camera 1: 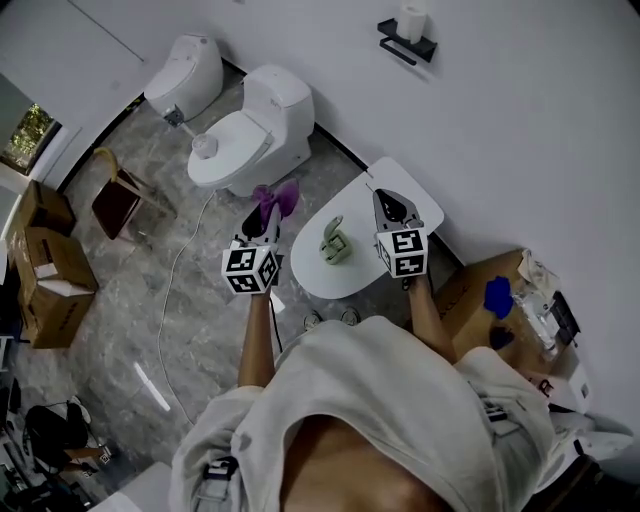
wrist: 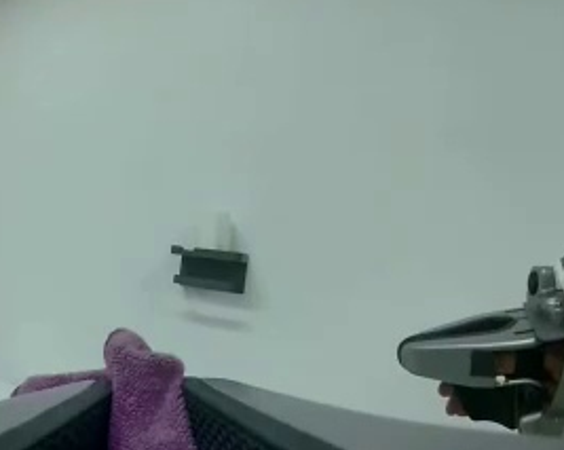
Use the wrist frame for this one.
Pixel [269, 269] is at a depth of 31 inches.
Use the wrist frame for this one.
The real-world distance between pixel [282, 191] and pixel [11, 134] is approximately 41 inches.
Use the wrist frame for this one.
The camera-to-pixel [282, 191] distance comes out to 31 inches.
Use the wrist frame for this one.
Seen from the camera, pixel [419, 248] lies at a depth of 30 inches.
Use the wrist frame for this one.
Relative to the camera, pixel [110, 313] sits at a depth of 31 inches.
